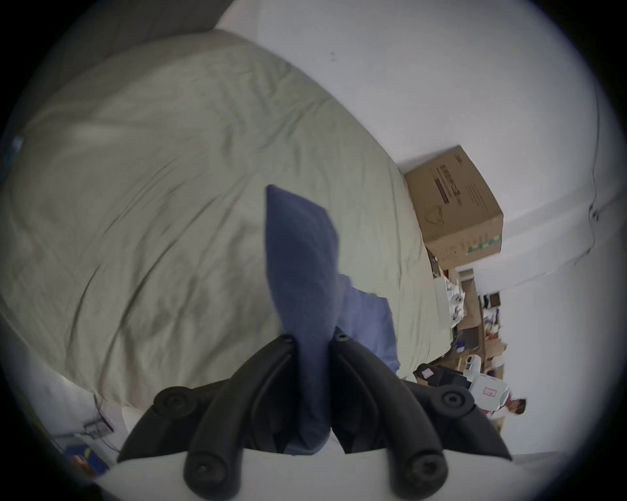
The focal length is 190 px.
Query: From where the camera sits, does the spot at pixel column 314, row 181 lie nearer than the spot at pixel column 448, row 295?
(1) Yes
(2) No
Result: 1
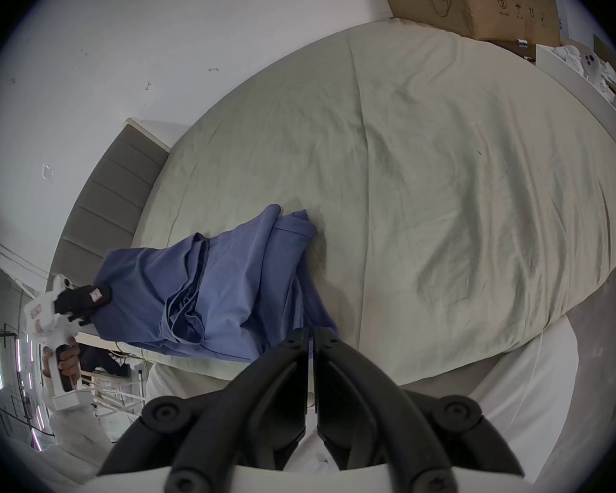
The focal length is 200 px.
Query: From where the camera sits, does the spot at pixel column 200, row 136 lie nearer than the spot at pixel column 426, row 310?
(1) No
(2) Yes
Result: 1
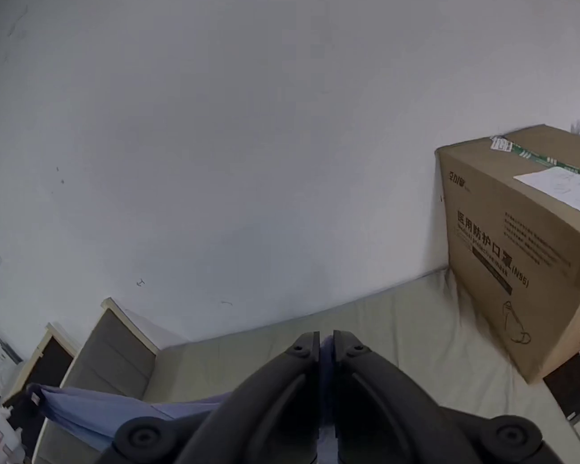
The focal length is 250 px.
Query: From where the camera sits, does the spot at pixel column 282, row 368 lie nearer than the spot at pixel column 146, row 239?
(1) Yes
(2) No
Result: 1
